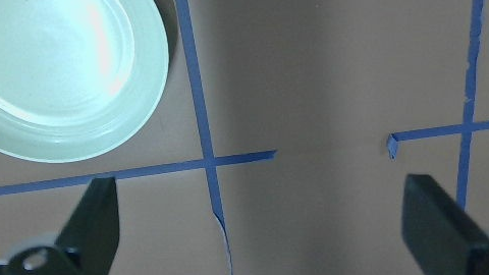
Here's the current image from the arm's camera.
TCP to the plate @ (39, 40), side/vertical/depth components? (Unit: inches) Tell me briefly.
About 6.5 inches left, 0.7 inches up and 9.0 inches forward.

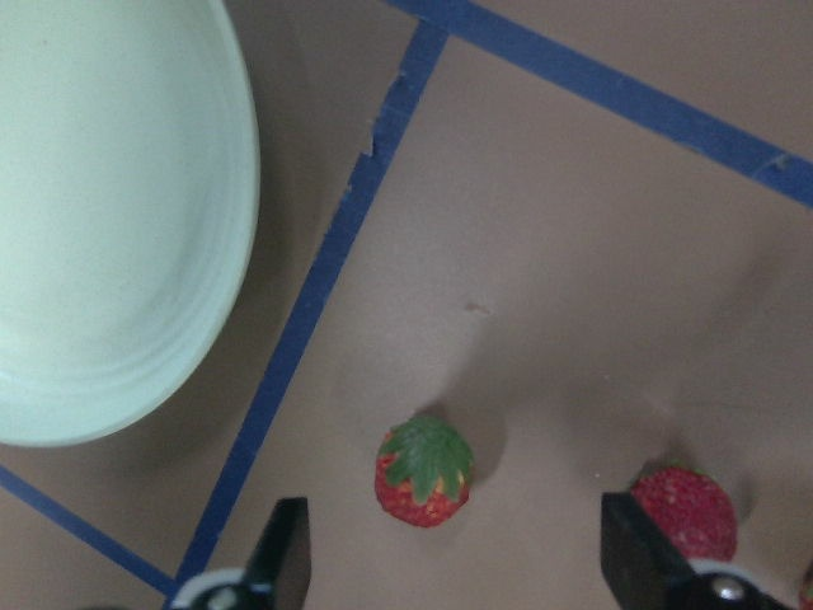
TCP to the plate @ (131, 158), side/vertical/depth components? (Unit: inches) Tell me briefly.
About 4.1 inches left, 4.0 inches up and 1.7 inches forward.

